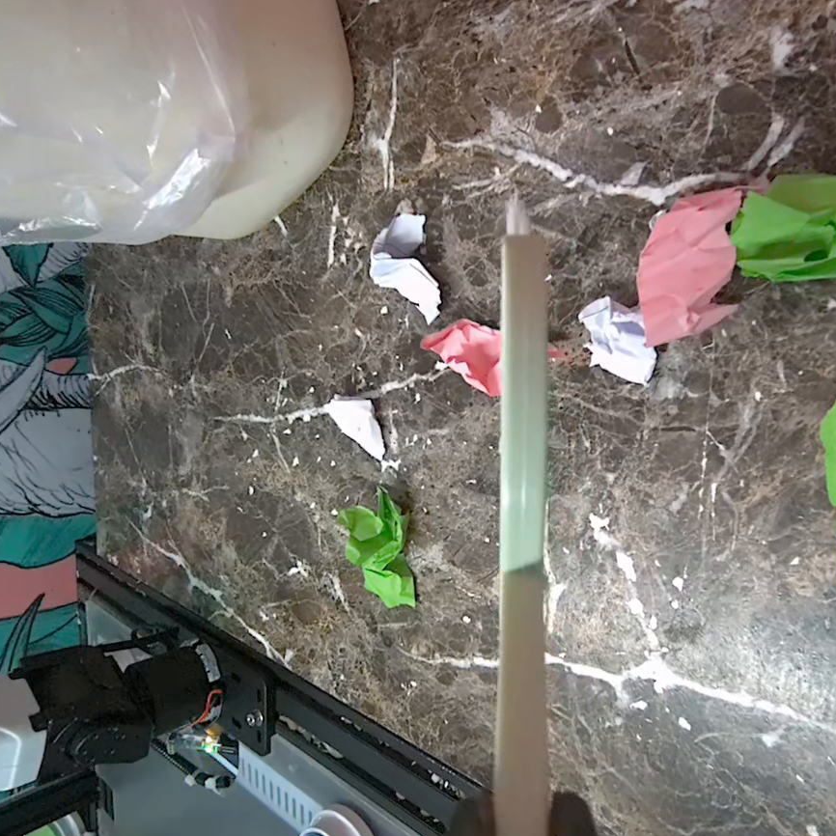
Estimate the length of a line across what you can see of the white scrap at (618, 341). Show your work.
True size ≈ 3.8 cm
Edge pixels: (608, 298), (628, 380)
Size in pixels = sqrt((628 - 608)^2 + (380 - 298)^2) = 84 px
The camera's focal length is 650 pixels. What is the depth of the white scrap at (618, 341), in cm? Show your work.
Distance = focal length * true size / size in pixels = 650 * 3.8 / 84 = 29.4 cm
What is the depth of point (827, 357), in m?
0.267
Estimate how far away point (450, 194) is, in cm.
37.9
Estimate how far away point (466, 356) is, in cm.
36.6
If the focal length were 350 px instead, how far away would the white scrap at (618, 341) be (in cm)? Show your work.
Distance = focal length * true size / size in pixels = 350 * 3.8 / 84 = 15.8 cm
